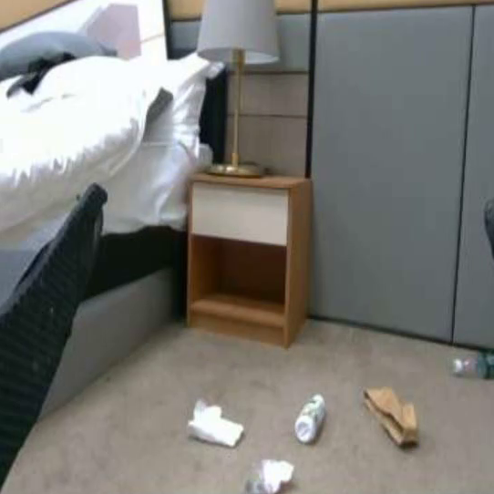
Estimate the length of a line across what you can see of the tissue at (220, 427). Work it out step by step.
Physical size ≈ 13.0 cm
Edge pixels: (191, 417), (243, 435)
Size in pixels = √((243 − 191)² + (435 − 417)²) = 55 px
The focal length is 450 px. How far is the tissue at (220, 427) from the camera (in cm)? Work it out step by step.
Depth = focal length × physical size / size in pixels = 450 × 13.0 / 55 = 106.4 cm
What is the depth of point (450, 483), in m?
0.906
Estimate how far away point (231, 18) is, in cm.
146.2
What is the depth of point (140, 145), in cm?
130.8
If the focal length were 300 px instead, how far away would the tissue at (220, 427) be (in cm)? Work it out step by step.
Depth = focal length × physical size / size in pixels = 300 × 13.0 / 55 = 70.9 cm
